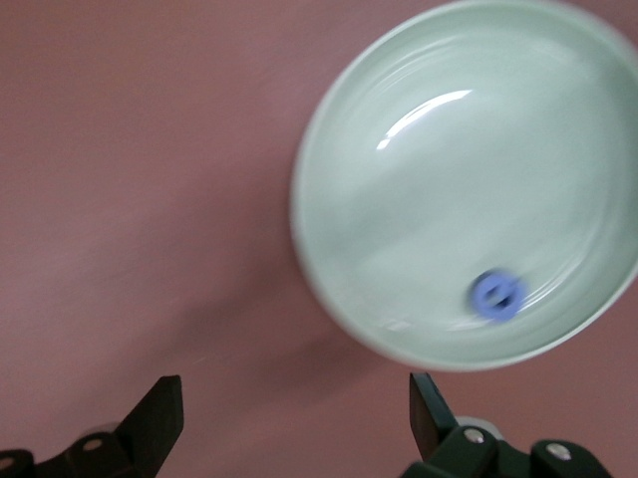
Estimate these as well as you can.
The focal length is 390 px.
Operator: How far does the blue round letter sit to either side of the jaws in mm?
Robot: right: 119
Operator: If the end effector wanted to touch the mint green plate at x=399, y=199, how should it shift along each of its own axes in mm?
Robot: right: 57; up: 76; forward: 70
Operator: Along the approach axis only, how far from the fingertips to the blue round letter in mm? Digits only.
Robot: 70
Operator: wrist camera vertical offset from the gripper axis to the blue round letter
Measure in mm.
Robot: up: 19
